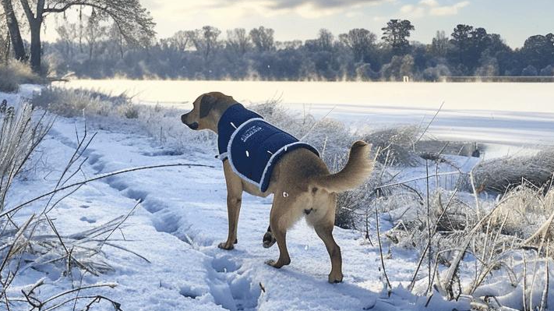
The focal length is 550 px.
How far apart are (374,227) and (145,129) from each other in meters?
7.48

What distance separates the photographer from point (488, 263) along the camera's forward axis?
8.59 feet

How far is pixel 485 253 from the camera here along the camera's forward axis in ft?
8.94

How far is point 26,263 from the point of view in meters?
3.30

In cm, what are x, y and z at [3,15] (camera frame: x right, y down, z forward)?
(-889, -468, 1958)

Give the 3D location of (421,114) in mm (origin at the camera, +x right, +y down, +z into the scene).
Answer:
(3882, -1097, 14114)

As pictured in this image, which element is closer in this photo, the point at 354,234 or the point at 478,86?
the point at 354,234

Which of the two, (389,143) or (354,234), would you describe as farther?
(389,143)

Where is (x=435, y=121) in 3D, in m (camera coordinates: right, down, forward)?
(4.11, -0.88, 13.67)

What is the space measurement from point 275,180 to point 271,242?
1.87 ft

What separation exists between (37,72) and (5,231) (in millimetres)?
24050

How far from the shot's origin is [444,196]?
4964 mm

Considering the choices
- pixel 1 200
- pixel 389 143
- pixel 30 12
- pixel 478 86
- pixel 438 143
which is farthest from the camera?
pixel 478 86

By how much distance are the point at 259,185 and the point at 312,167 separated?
471 mm

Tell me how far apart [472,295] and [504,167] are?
428cm

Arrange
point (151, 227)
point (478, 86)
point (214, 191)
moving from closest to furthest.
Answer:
point (151, 227), point (214, 191), point (478, 86)

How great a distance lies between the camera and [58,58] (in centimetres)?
4815

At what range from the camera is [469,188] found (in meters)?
6.39

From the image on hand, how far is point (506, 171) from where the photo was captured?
20.8ft

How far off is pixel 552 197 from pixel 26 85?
67.9ft

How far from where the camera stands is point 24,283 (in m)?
3.04

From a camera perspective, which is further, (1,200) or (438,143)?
(438,143)

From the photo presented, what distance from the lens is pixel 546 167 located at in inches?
247
